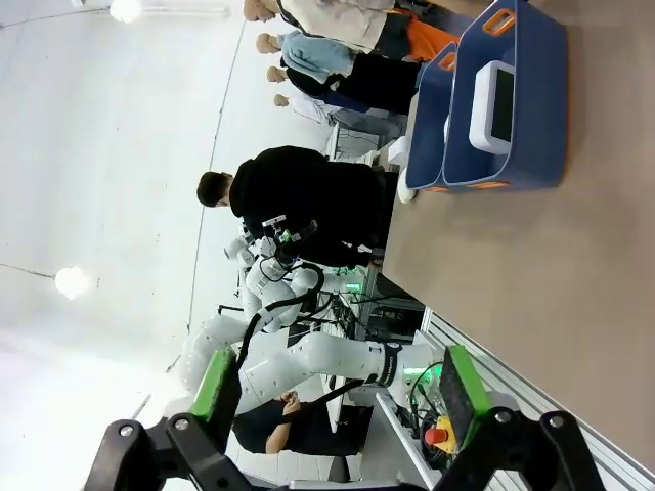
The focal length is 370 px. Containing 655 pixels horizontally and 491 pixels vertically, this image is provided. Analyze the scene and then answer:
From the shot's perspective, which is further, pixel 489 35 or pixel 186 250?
pixel 186 250

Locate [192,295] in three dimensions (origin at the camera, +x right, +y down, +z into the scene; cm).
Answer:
(-159.4, 49.7, 413.1)

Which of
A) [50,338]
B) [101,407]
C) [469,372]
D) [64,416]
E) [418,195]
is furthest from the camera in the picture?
[50,338]

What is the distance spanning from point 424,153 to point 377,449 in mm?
1028

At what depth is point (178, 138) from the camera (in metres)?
3.930

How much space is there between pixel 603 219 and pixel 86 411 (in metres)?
3.559

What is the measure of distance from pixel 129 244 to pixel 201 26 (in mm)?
2854

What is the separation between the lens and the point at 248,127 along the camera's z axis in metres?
4.089

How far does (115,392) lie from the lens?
294.8cm

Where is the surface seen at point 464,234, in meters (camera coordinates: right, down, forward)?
(0.257, -0.034, 0.667)

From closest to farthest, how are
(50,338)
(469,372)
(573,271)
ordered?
(469,372), (573,271), (50,338)

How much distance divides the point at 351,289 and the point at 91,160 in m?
3.609

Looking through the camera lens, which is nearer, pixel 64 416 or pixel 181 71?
pixel 64 416

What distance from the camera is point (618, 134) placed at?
29.6 centimetres

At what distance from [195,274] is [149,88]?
2340 mm

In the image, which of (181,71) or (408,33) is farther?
(181,71)

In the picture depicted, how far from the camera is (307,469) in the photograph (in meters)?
2.617

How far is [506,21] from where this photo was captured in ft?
1.436

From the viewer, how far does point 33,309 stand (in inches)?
144.87

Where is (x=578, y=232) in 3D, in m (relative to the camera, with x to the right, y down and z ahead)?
(0.290, -0.023, 0.359)

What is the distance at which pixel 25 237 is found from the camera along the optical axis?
3576 millimetres

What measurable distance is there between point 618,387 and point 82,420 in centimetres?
342.3

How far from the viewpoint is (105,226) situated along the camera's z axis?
3.845m
